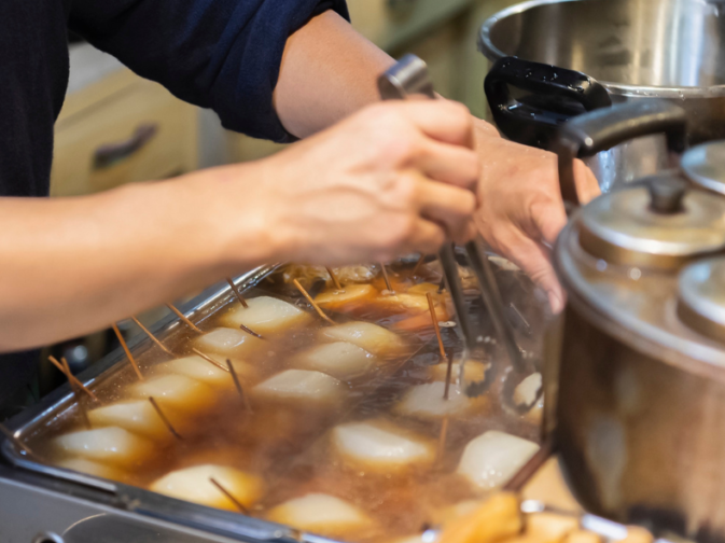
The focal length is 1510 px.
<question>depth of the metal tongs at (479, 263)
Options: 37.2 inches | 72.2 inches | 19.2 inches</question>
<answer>37.2 inches</answer>
